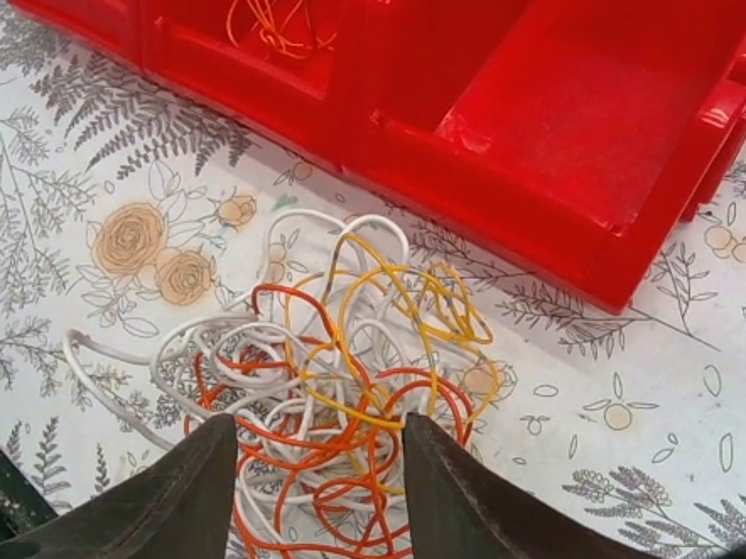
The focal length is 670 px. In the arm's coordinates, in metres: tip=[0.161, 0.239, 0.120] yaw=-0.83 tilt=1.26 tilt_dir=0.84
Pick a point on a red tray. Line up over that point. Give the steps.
Red tray: at (551, 92)
Where the gripper would land: (410, 498)
Offset right in the image: about 0.069 m
Offset up in the image: about 0.164 m
Image right, in the arm's axes = (cos(yaw), sin(yaw)) = (cos(-0.83), sin(-0.83)) = (0.675, -0.738)
Image up, in the arm's axes = (-sin(yaw), cos(yaw)) = (0.738, 0.675)
Move = offset right * image right + offset up * image up = 0.069 * (0.675, -0.738) + 0.164 * (0.738, 0.675) = (0.168, 0.060) m
Target = tip + move = (0.161, 0.239) + (0.168, 0.060) = (0.329, 0.299) m
Length of the move = sqrt(0.168^2 + 0.060^2) = 0.178 m
Lined up already (within 0.02 m)? 0.178 >= 0.02, so no
